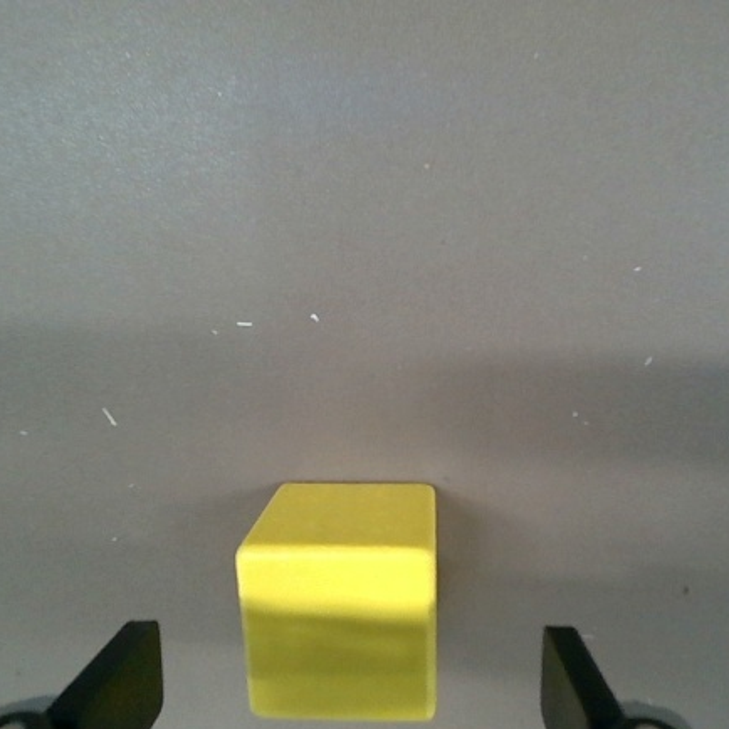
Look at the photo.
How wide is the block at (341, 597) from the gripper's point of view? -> 5.1 cm
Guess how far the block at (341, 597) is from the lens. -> 16.5 cm
